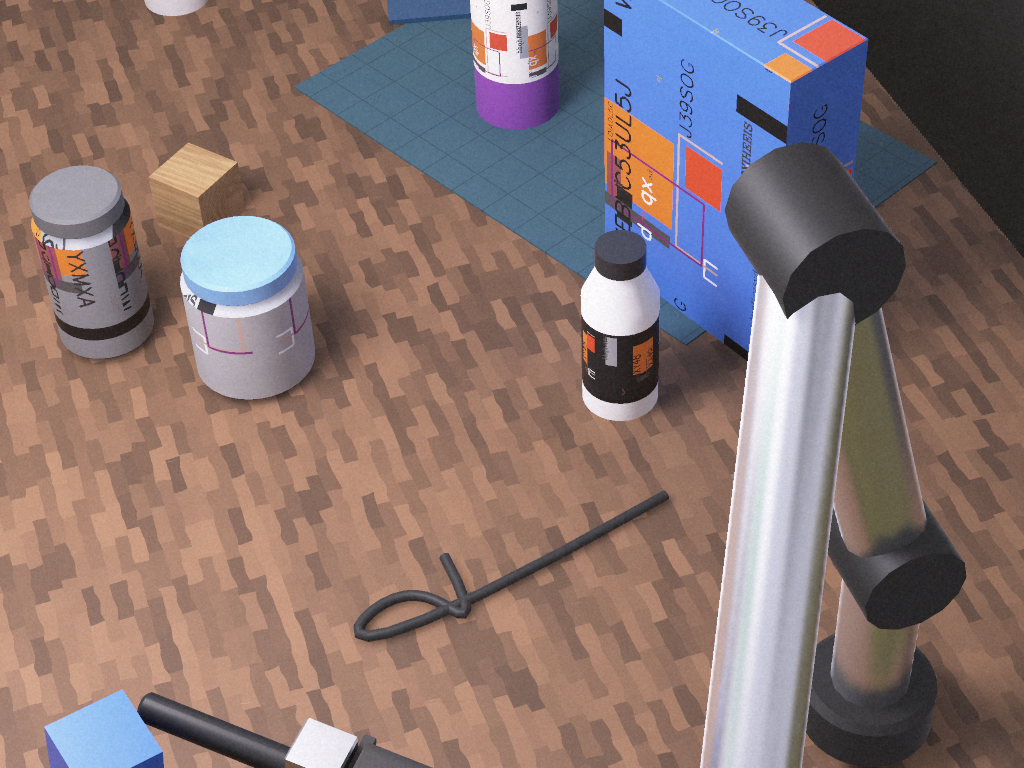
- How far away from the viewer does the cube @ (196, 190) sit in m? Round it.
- 1.3 m
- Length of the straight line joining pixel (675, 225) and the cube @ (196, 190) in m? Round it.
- 0.3 m
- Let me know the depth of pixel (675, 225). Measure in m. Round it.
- 1.3 m
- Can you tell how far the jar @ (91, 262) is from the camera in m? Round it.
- 1.2 m
